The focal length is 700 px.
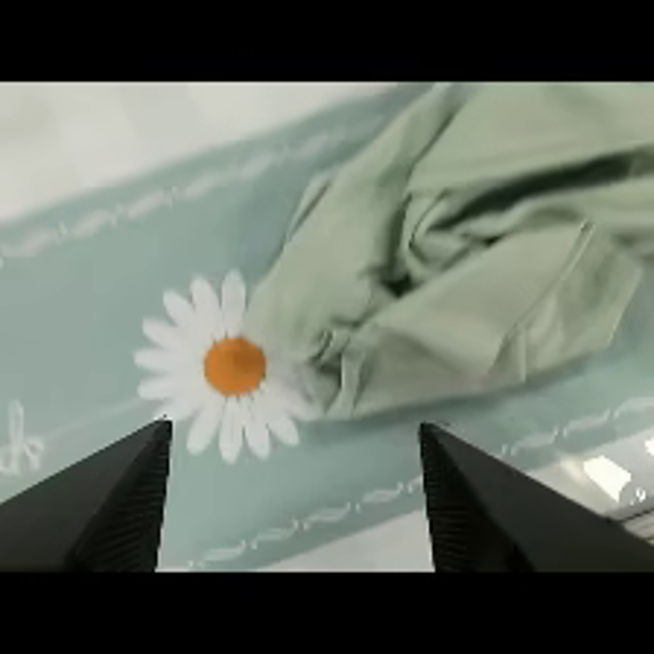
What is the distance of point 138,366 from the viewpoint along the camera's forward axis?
0.420m

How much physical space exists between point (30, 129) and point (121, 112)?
53mm

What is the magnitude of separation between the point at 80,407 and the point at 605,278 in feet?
1.094

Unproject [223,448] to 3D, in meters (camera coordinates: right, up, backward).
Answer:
(-0.050, -0.067, -0.429)

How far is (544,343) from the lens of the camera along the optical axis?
43.7cm

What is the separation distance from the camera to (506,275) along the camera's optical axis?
1.403 feet

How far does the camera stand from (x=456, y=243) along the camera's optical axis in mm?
428

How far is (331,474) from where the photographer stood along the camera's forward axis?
437mm

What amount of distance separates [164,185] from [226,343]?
0.100 m

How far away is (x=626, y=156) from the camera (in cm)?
42.8

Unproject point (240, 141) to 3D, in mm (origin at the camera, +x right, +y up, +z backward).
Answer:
(-38, 117, -416)

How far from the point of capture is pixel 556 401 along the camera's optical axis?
445 millimetres

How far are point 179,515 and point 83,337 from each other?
12.3cm

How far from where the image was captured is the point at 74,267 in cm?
41.3

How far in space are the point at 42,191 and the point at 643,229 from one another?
14.43 inches

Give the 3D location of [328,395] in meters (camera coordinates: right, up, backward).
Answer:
(0.014, -0.035, -0.431)

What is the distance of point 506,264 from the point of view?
1.404 feet
